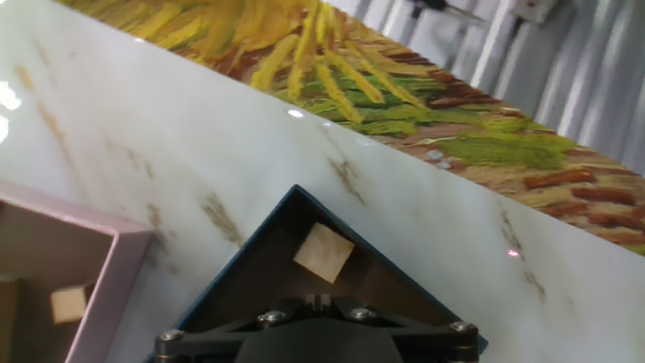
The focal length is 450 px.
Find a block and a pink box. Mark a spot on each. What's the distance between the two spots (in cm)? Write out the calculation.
Block: at (326, 250), depth ≈ 30.0 cm
Pink box: at (68, 245), depth ≈ 31.1 cm
Difference across the image ≈ 17.5 cm
Depth difference = 31.1 - 30.0 = 1.1 cm
Straight-line distance = √(difference across the image² + depth difference²) = √(17.5² + 1.1²) = 17.5 cm
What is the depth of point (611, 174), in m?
0.364
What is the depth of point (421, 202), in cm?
34.4
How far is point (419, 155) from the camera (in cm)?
34.8
